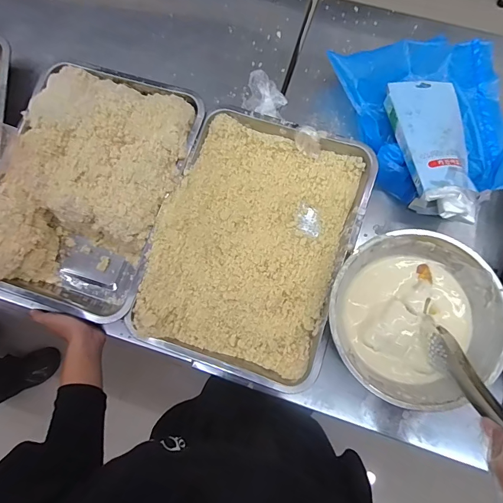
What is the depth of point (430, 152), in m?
0.519
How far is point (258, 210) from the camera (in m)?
0.534
